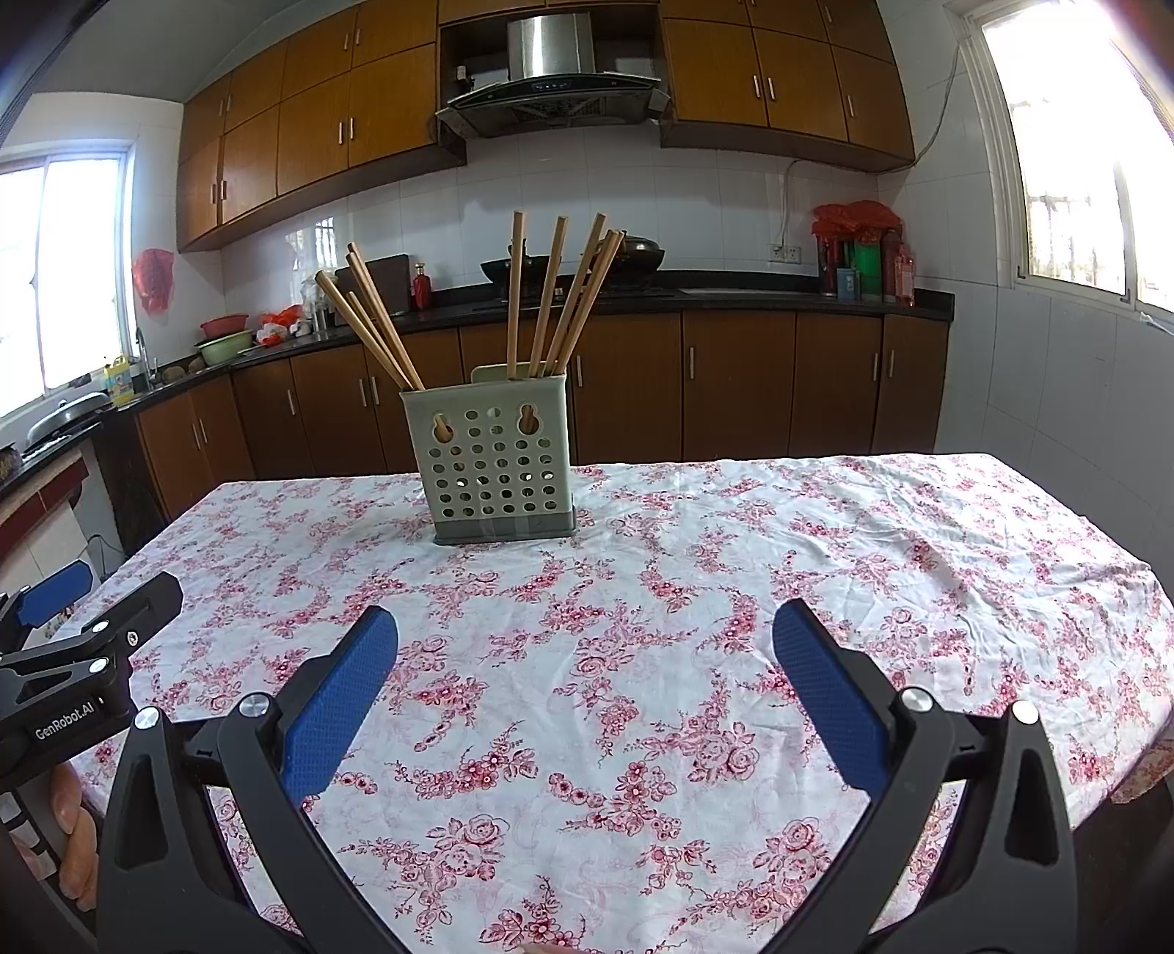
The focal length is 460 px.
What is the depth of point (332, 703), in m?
0.076
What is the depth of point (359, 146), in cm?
131.7
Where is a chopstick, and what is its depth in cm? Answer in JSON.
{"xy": [552, 356], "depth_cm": 33.2}
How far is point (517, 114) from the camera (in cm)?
139.5
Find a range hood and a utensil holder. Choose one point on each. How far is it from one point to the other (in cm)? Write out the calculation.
Range hood: at (552, 87), depth: about 119.3 cm
Utensil holder: at (495, 481), depth: about 37.6 cm
Gap in the image plane: about 142.1 cm
Depth gap = 119.3 - 37.6 = 81.7 cm
Straight-line distance = sqrt(gap in the image plane^2 + depth gap^2) = sqrt(142.1^2 + 81.7^2) = 163.9 cm
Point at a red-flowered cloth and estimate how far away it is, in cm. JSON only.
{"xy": [585, 756], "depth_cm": 20.0}
